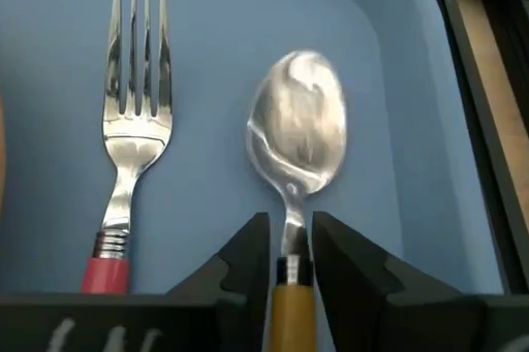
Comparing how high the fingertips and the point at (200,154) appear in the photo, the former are lower.
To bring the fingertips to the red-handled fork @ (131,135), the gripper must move 2.1 inches to the left, 1.0 inches up and 0.7 inches forward.
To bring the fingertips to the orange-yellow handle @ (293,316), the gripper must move 0.0 inches to the right, 0.6 inches down and 0.9 inches back.
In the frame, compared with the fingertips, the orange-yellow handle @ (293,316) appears lower.
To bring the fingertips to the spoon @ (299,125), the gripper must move 0.2 inches to the right, 1.2 inches up and 0.6 inches forward.
